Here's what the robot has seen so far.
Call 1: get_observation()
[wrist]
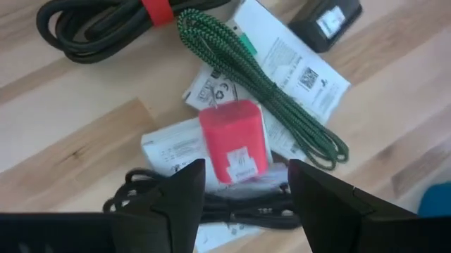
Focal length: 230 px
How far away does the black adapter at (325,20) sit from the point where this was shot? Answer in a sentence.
The distance from the camera to the black adapter at (325,20) is 0.155 m.

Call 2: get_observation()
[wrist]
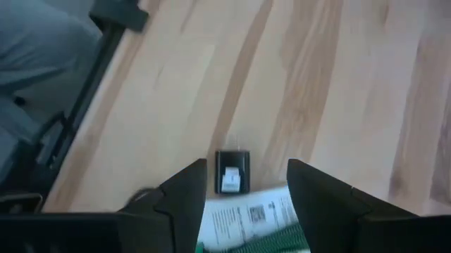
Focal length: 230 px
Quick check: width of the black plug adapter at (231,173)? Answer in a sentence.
Width-wise, the black plug adapter at (231,173) comes in at 0.030 m.

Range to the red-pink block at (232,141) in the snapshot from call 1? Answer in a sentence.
The camera depth at the red-pink block at (232,141) in the snapshot from call 1 is 0.122 m.

